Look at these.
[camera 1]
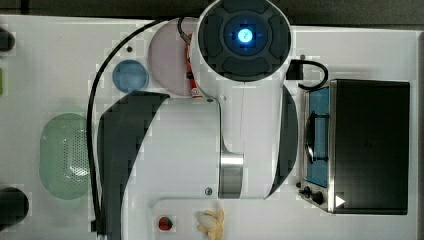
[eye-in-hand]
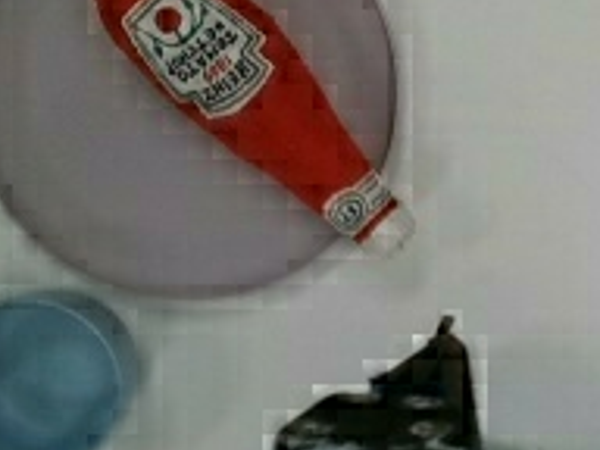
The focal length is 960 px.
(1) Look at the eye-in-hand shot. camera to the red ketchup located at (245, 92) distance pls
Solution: approx. 50.8 centimetres
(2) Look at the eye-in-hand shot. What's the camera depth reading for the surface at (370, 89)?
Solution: approx. 54.8 centimetres
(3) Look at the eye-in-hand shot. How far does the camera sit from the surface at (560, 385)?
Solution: approx. 54.3 centimetres
